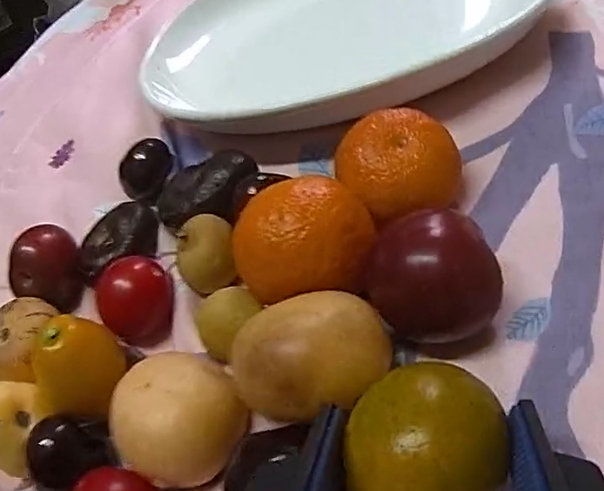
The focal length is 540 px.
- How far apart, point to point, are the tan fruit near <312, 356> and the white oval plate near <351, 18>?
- 9.8 inches.
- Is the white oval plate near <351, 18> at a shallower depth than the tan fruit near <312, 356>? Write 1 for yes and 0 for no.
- 0
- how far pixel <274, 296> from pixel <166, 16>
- 15.8 inches.
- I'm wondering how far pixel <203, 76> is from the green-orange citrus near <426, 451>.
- 11.3 inches.
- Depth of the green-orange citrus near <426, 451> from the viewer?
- 3.9 inches.
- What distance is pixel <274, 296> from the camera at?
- 6.6 inches.
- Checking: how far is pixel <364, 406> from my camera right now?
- 4.5 inches.
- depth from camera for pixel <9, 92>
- 20.2 inches.
